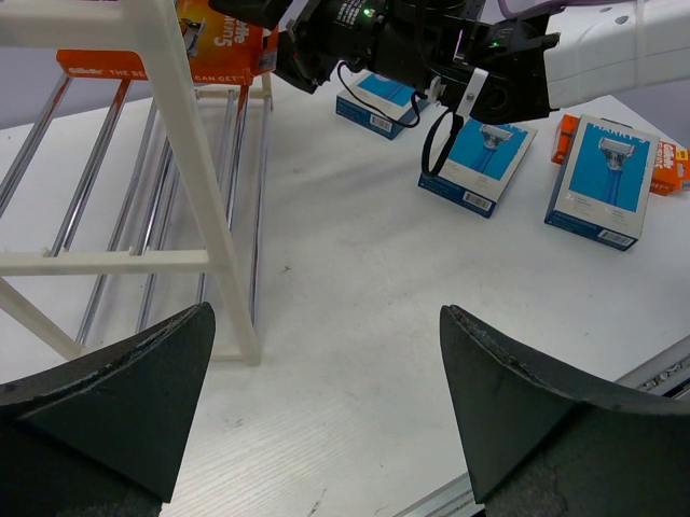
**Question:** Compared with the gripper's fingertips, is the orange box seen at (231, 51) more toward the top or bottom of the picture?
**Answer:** top

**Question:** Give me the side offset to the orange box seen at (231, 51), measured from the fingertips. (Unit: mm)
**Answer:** left 105 mm

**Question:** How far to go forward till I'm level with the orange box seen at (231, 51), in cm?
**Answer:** 32.2 cm

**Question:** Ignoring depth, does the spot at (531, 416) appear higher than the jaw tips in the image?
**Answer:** no

